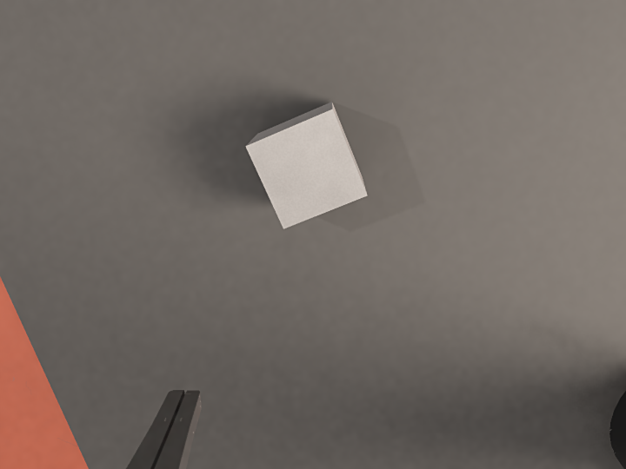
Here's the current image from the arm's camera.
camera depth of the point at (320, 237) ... 0.264 m
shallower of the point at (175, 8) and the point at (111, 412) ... The point at (175, 8)
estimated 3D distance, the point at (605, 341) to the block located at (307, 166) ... 0.186 m
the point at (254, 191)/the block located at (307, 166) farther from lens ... The point at (254, 191)
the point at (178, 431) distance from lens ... 0.102 m
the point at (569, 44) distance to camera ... 0.233 m
